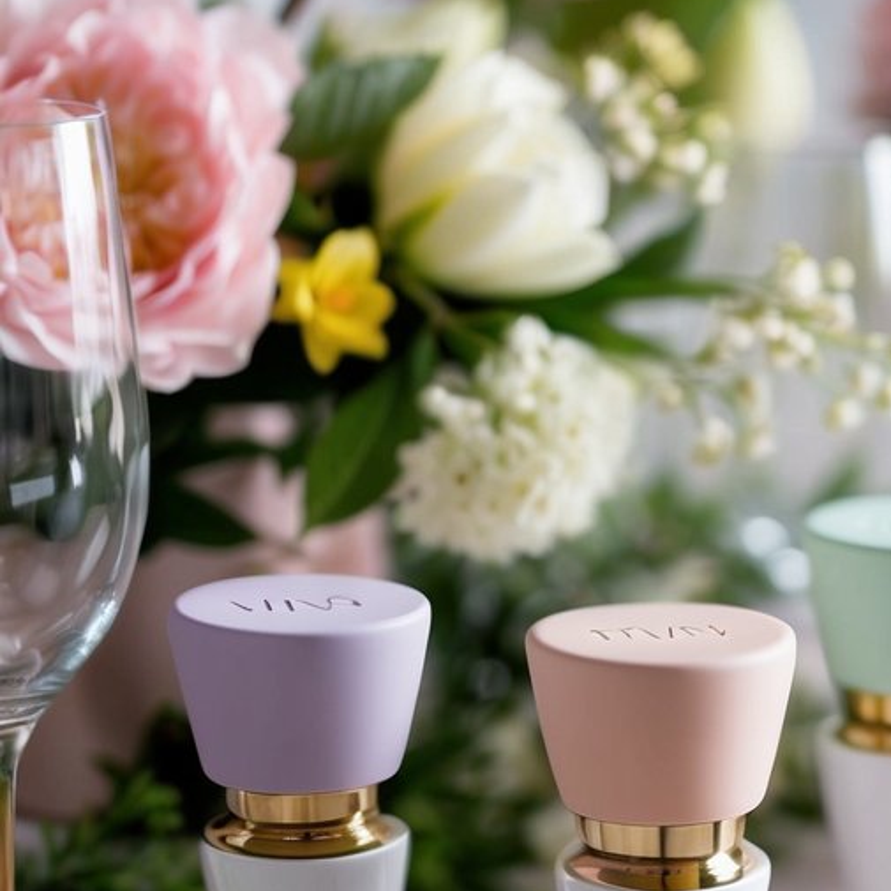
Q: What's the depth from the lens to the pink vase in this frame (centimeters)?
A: 84.0 centimeters
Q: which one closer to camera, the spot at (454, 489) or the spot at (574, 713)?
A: The spot at (574, 713)
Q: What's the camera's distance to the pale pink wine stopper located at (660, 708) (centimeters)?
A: 65.8 centimeters
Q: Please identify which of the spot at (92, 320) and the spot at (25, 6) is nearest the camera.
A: The spot at (92, 320)
